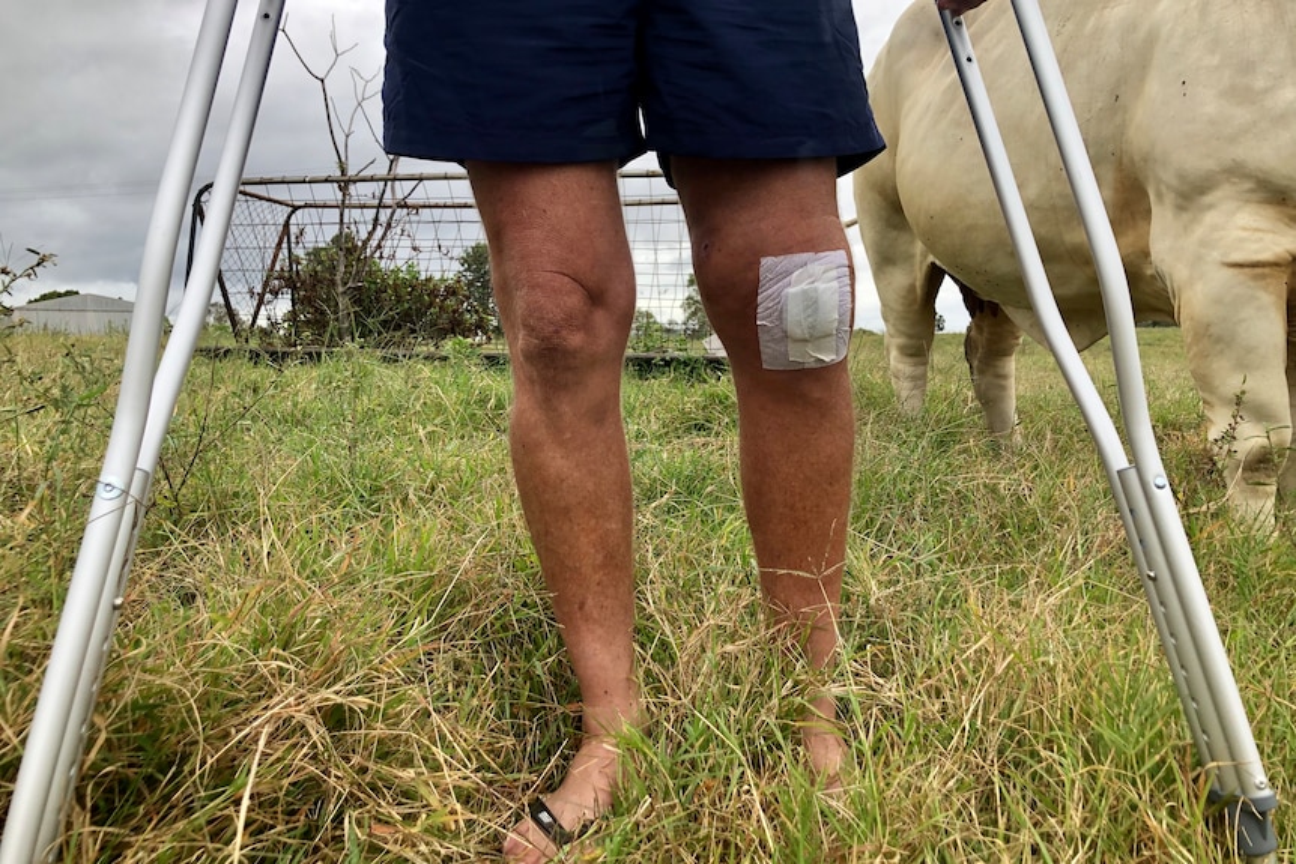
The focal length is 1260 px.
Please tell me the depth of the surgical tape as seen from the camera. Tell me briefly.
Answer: Estimated at 101.1 cm.
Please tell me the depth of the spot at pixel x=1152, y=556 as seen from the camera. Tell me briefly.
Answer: Estimated at 91.5 cm.
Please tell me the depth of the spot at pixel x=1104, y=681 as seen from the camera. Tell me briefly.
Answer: Estimated at 103.5 cm.
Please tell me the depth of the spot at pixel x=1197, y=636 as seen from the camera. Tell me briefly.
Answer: Estimated at 89.5 cm.
